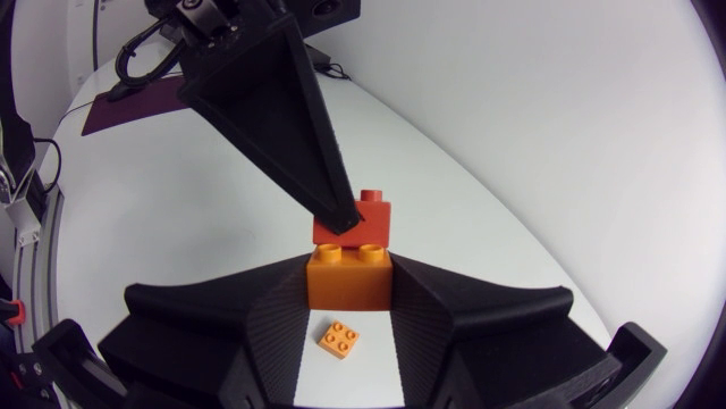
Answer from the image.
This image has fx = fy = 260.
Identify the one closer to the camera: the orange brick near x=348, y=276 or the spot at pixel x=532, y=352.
The spot at pixel x=532, y=352.
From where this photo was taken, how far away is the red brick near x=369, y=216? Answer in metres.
Approximately 0.104 m.
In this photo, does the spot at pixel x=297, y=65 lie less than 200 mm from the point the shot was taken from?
Yes.
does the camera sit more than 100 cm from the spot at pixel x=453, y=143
No.
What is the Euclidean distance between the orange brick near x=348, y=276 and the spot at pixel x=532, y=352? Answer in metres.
Approximately 0.071 m.
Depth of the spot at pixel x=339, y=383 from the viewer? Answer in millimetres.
Approximately 213 mm.
